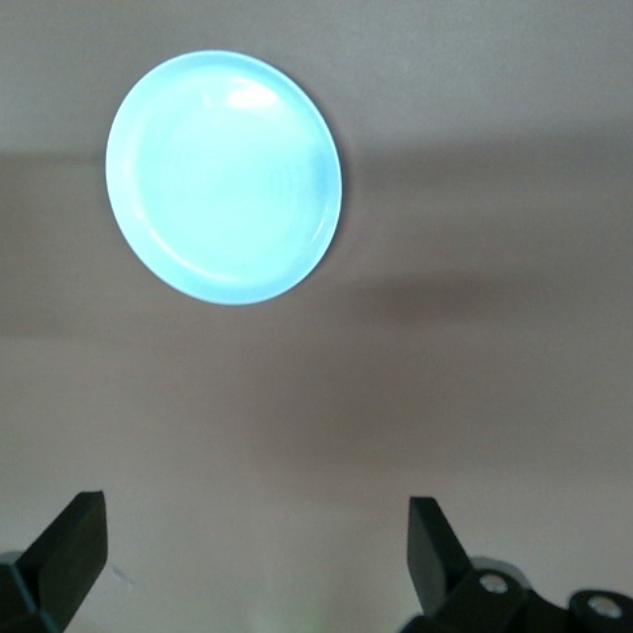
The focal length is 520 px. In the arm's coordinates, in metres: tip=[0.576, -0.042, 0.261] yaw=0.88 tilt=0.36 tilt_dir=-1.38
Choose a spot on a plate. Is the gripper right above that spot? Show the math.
Plate: at (226, 180)
Spot straight below the gripper: (357, 270)
Error right in the picture ≈ -0.103 m
Error up in the picture ≈ 0.067 m
Picture right, in the arm's axes = (cos(yaw), sin(yaw)) = (cos(0.88), sin(0.88)) = (0.637, 0.771)
Picture up, in the arm's axes = (-sin(yaw), cos(yaw)) = (-0.771, 0.637)
Move = error right × picture right + error up × picture up = -0.103 × (0.637, 0.771) + 0.067 × (-0.771, 0.637) = (-0.117, -0.037) m
Target = tip + move = (0.576, -0.042) + (-0.117, -0.037) = (0.459, -0.079) m
Distance to move = √((-0.117)² + (-0.037)²) = 0.123 m
Lined up (within 0.02 m)? 0.123 ≥ 0.02, so no
